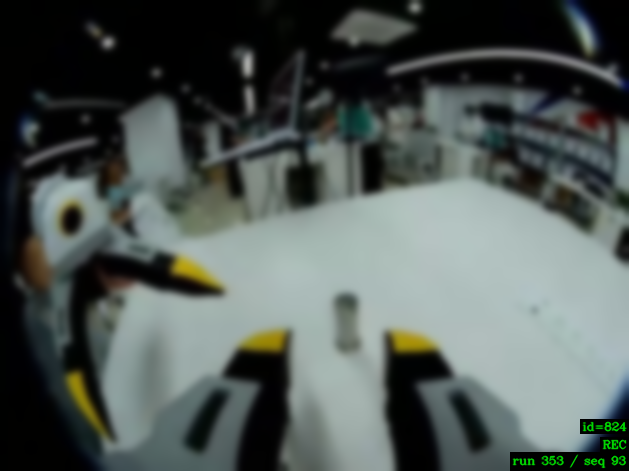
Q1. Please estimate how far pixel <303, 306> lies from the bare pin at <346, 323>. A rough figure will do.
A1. about 91 mm

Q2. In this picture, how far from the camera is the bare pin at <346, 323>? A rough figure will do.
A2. about 157 mm

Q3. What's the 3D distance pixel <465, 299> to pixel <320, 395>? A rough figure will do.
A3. about 199 mm

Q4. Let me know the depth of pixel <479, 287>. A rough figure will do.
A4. about 223 mm

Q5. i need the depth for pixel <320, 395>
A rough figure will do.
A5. about 140 mm

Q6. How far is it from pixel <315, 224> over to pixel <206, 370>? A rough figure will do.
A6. about 331 mm

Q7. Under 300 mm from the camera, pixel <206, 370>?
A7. yes

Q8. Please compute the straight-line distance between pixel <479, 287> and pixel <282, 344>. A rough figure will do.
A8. about 263 mm

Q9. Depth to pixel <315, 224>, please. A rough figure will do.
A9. about 423 mm

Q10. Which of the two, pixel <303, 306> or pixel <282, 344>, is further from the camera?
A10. pixel <303, 306>

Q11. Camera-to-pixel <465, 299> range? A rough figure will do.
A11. about 210 mm

